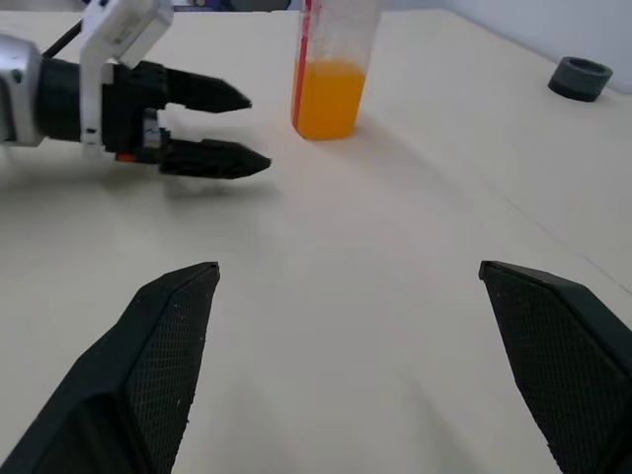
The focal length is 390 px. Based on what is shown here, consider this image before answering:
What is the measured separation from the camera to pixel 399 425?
17.5 cm

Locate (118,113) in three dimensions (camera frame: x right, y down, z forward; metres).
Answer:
(-0.116, -0.075, 0.232)

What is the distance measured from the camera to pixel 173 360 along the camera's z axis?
0.235 ft

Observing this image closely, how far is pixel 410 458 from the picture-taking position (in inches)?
6.48

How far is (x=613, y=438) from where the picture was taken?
6.1 cm

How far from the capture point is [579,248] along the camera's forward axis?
288 millimetres

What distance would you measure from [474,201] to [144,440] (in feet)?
0.993

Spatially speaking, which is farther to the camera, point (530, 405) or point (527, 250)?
point (527, 250)

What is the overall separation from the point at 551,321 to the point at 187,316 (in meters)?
0.072

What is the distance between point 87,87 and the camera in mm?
217

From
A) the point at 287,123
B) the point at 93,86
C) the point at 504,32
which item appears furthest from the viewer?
the point at 504,32

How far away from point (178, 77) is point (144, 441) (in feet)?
0.899

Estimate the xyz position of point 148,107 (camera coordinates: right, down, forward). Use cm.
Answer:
(-10.1, -8.1, 24.0)

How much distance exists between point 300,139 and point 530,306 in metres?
0.291

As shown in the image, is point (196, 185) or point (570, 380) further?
point (196, 185)

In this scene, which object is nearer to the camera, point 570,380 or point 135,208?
point 570,380

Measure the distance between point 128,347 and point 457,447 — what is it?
160mm

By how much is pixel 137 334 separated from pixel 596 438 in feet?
0.252

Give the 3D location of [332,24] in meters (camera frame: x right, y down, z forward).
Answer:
(0.016, -0.162, 0.292)

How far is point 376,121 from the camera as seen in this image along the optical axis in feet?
1.282

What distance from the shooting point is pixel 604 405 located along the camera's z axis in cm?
6.1

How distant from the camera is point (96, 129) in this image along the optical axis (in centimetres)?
23.1

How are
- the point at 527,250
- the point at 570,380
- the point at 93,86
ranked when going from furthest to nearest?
the point at 527,250
the point at 93,86
the point at 570,380
